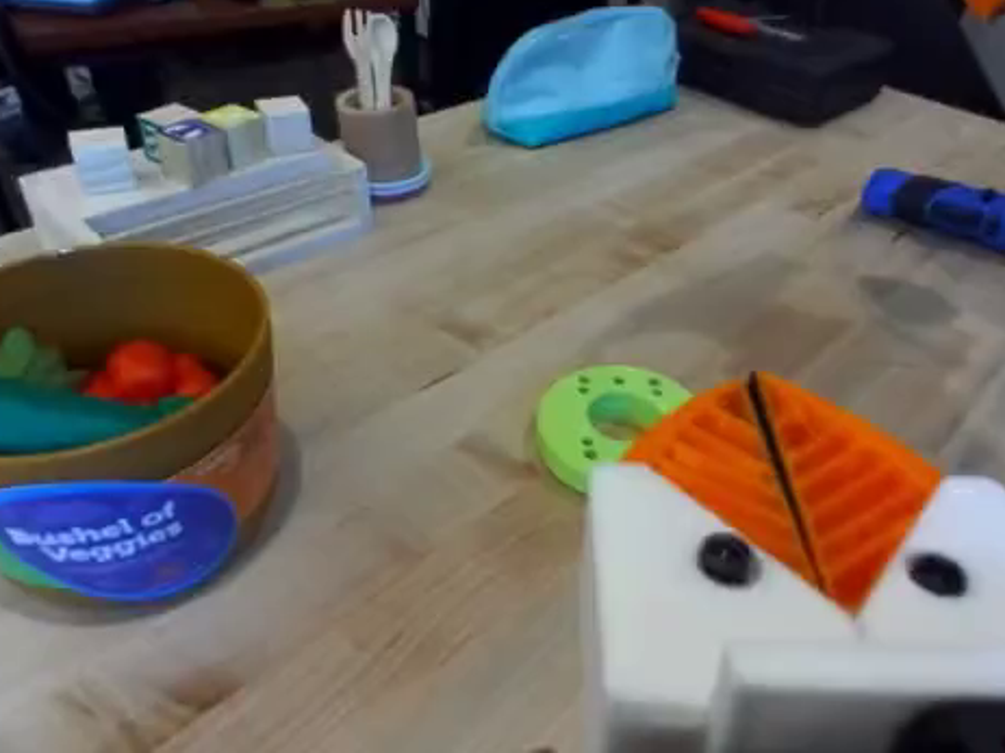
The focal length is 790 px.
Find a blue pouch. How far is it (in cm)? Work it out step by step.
Pixel: (584, 79)
Edges: (564, 17), (594, 130)
Apparent size = √((594 − 564)² + (130 − 17)²) = 117 px
Physical size ≈ 10.0 cm
Depth = focal length × physical size ÷ apparent size = 790 × 10.0 ÷ 117 = 67.5 cm
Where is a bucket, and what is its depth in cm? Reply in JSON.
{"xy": [103, 537], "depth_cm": 27.9}
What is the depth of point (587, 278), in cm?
54.2
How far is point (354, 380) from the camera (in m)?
0.440
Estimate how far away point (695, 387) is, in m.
0.457
